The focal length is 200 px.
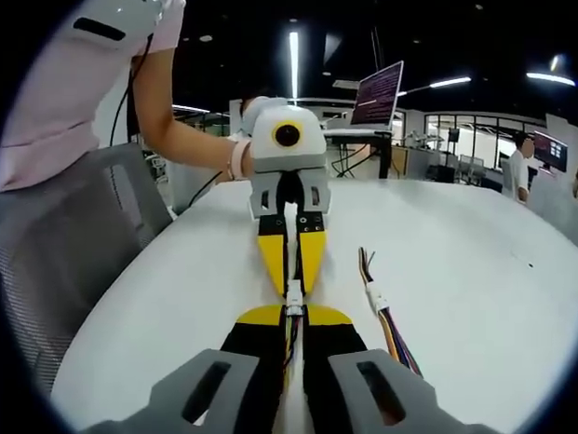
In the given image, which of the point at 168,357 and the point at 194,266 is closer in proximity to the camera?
the point at 168,357

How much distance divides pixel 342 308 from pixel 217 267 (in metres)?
0.138

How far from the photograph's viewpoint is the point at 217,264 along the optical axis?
0.692 ft

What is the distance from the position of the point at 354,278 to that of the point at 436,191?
1.656 ft

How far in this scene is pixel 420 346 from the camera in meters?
0.098

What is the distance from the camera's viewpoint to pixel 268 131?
0.505ft

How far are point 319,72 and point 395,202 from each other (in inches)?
201.63

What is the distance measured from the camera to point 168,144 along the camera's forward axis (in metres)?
0.306

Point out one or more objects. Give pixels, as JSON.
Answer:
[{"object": "spare cable", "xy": [383, 317]}]

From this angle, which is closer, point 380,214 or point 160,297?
point 160,297

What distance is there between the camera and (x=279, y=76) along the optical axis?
4161 millimetres

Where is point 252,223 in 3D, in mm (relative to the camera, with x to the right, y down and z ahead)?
(-57, 11, 305)

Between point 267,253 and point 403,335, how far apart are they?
13.2 cm

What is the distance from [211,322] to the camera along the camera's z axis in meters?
0.136

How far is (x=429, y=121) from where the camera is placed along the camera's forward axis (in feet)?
15.611

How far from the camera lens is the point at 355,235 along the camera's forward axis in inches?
10.38

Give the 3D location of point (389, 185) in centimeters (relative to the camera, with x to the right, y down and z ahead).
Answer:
(29.1, -9.1, 51.4)

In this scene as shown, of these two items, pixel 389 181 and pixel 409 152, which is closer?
pixel 389 181
